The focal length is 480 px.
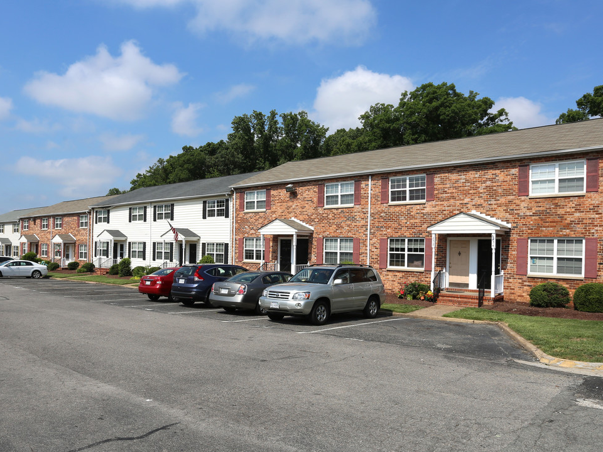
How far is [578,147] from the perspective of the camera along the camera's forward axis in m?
17.8

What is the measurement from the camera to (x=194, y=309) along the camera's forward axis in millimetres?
16492

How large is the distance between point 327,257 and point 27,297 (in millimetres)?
14017

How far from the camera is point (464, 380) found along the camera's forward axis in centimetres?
747

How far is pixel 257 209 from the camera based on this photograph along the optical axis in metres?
28.1

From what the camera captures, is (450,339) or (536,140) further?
(536,140)

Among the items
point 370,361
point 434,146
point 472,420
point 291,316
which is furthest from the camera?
point 434,146

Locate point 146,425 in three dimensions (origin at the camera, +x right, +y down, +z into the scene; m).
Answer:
(-1.67, 2.15, 5.03)

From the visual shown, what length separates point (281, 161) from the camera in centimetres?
5830

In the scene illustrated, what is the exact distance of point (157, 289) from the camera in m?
18.6

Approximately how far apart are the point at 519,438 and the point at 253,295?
10.7m

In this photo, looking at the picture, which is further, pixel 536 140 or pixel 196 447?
pixel 536 140

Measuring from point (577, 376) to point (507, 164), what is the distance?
1296cm

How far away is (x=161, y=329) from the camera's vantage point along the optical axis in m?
11.6

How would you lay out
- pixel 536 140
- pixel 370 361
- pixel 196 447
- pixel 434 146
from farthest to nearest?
1. pixel 434 146
2. pixel 536 140
3. pixel 370 361
4. pixel 196 447

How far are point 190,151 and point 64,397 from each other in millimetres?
64640

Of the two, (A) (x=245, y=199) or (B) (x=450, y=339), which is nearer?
(B) (x=450, y=339)

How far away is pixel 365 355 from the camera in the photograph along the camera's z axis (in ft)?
30.1

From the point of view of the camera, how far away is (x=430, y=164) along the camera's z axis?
21.2m

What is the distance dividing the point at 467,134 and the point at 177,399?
140 ft

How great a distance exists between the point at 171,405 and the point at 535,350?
7.66 m

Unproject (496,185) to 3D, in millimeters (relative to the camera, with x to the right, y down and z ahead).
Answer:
(7831, -1633, 19706)

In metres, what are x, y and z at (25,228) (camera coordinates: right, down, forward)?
(-32.21, 0.33, 53.74)
